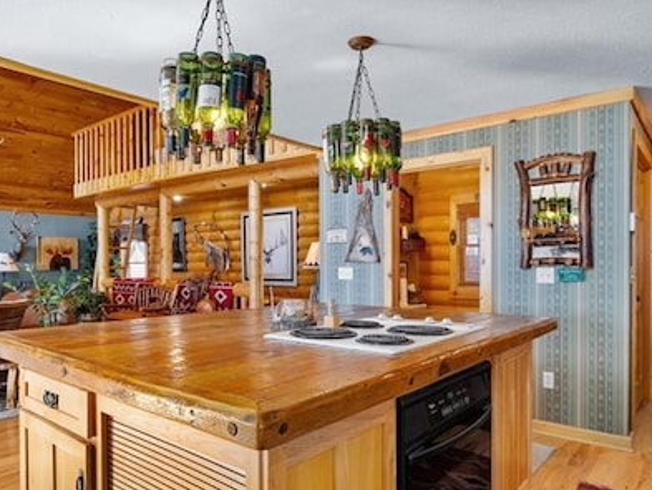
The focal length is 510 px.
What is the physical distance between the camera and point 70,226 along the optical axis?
9571 millimetres

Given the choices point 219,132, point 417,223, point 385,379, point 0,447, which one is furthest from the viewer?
point 417,223

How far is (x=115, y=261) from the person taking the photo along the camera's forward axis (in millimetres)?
9226

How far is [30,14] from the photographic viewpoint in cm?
224

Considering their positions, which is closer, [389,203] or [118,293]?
[389,203]

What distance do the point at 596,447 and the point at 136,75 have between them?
3851 millimetres

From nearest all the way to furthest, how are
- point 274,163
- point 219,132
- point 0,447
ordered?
1. point 219,132
2. point 0,447
3. point 274,163

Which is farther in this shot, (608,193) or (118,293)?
(118,293)

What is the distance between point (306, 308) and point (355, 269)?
2466 millimetres

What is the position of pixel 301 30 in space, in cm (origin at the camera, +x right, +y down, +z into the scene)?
(-13, -107, 256)

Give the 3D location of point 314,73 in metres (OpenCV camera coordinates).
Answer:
(-0.08, -1.06, 3.18)

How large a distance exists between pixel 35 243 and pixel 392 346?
9244 millimetres

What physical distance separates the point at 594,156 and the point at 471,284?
3563 mm

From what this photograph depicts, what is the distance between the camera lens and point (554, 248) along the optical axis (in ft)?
12.2

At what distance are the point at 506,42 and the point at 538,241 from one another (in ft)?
5.17

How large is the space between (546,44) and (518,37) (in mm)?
196

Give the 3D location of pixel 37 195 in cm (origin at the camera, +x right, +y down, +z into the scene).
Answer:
(-518, -89, 864)

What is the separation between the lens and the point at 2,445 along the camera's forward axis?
3.19 meters

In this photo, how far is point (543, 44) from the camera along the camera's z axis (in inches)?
110

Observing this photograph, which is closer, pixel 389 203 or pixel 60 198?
pixel 389 203

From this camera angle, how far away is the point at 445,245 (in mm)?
7173

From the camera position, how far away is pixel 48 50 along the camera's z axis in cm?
265

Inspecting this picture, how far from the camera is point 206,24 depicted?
241 centimetres
